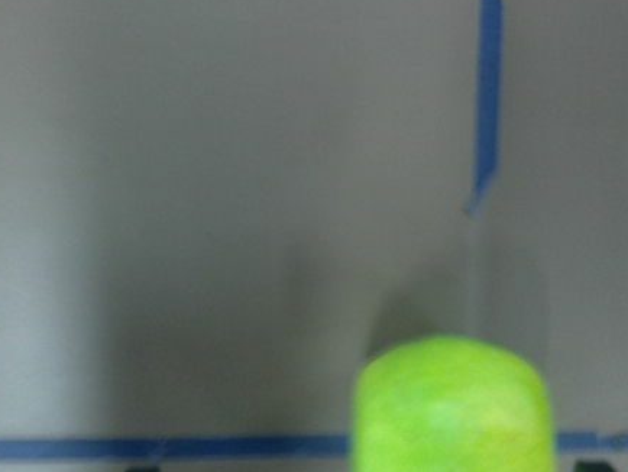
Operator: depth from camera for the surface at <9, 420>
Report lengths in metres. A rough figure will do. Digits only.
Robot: 0.27
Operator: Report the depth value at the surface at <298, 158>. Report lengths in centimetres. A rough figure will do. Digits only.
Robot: 27
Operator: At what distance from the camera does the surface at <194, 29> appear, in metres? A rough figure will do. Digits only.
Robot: 0.26
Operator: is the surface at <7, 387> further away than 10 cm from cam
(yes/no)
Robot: Yes
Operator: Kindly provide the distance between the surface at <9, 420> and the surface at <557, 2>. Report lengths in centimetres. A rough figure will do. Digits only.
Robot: 28
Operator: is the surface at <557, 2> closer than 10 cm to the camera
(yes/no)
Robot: No
